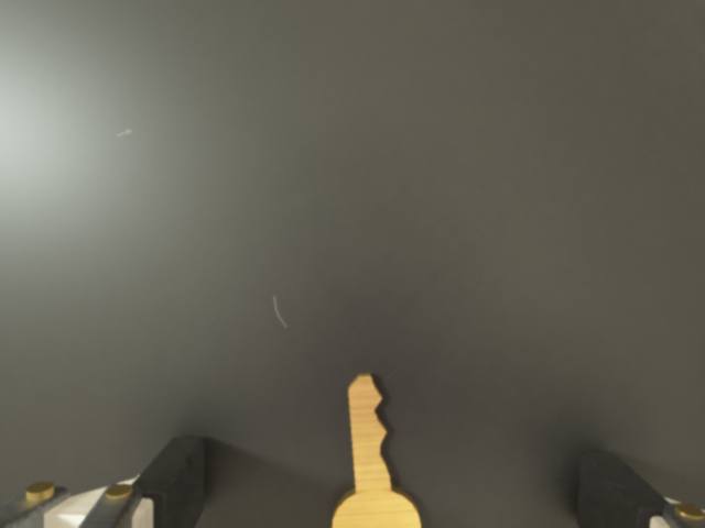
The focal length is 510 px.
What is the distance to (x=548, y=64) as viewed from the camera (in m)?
0.120

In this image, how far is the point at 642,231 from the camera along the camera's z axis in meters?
0.122

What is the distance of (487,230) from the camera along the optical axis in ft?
0.402

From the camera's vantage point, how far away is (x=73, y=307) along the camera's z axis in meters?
0.125

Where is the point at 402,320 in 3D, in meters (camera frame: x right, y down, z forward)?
(0.012, 0.014, 0.124)

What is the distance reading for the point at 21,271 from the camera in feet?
0.408

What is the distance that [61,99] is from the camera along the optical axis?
4.80 inches

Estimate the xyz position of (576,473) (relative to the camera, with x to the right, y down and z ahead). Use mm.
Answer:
(56, 52, 125)

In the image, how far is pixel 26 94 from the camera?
12.2 centimetres

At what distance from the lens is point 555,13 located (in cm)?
11.9
